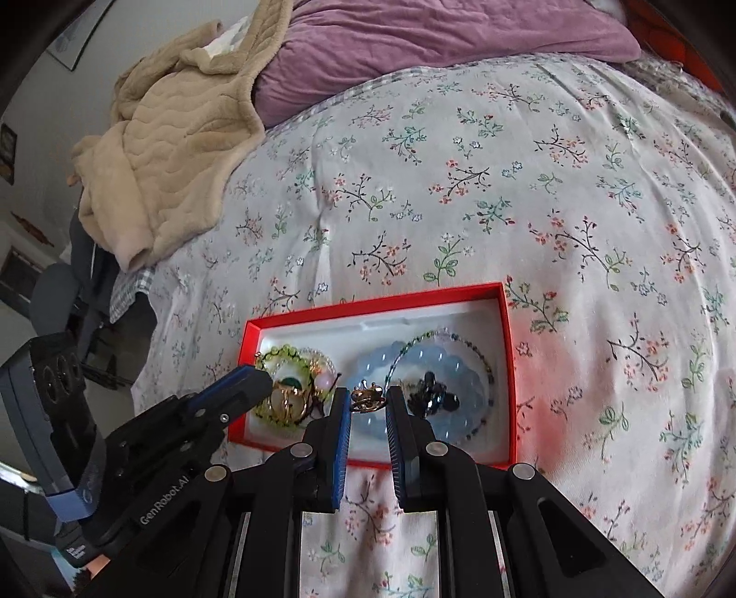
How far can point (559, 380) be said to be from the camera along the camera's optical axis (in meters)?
0.145

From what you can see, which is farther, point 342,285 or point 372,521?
point 342,285

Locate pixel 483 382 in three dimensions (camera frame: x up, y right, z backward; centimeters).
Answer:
(-3.0, 5.8, -13.4)

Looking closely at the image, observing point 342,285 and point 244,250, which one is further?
point 244,250

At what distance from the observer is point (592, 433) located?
11.7cm

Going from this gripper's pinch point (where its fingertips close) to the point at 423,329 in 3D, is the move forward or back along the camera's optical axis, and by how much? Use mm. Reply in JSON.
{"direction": "forward", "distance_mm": 29}

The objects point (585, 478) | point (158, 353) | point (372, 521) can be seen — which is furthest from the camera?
point (158, 353)

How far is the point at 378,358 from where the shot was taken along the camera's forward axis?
6.42 inches

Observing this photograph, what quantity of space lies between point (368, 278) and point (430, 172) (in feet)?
0.399

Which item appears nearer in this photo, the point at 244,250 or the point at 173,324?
the point at 244,250

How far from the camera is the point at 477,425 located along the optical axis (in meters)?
0.129

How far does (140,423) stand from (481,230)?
11.10 inches

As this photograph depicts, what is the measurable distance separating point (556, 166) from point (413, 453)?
261 millimetres

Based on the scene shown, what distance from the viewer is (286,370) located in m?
0.192

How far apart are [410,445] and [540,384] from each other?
118 millimetres

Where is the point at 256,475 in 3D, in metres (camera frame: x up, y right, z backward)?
(-0.044, -0.033, -0.070)

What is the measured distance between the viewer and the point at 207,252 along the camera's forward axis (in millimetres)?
384

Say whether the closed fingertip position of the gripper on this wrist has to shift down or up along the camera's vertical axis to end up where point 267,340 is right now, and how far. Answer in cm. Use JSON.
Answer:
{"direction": "up", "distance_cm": 2.4}

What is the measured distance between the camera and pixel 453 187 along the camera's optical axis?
0.755 feet

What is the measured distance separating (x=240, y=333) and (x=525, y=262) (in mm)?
273

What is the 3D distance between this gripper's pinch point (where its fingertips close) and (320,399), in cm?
5.3

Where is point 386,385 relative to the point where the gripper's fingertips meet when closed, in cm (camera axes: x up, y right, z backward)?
(0.3, 0.8, -2.3)

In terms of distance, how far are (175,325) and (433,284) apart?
43.0cm

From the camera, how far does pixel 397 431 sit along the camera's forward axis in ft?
0.289

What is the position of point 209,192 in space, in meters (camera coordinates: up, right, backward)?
(0.211, -0.257, -0.371)

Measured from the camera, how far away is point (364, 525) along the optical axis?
16.0 cm

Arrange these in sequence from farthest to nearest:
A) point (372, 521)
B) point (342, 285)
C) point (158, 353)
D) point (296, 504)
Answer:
point (158, 353) → point (342, 285) → point (372, 521) → point (296, 504)
